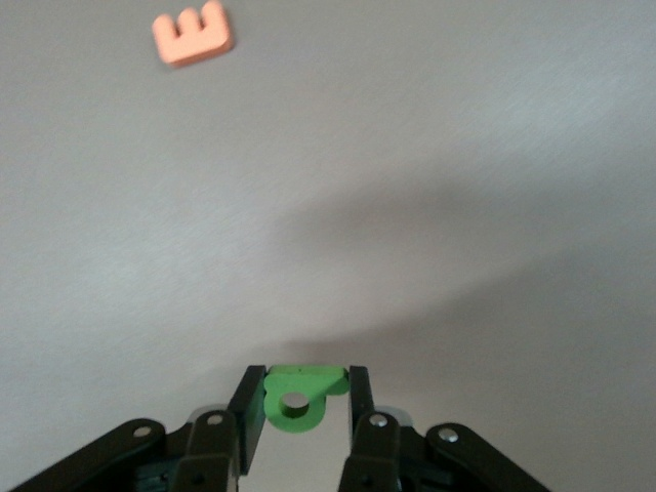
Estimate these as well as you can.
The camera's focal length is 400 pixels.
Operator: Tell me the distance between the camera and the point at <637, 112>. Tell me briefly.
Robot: Around 18 cm.
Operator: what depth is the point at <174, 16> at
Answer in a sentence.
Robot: The point at <174, 16> sits about 19 cm away.
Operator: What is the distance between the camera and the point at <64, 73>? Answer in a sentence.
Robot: It's roughly 19 cm from the lens.
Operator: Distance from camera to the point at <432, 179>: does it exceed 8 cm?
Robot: yes
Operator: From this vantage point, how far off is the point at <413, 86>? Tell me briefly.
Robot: 18 cm or so.
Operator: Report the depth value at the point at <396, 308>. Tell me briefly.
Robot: Somewhere near 19 cm.
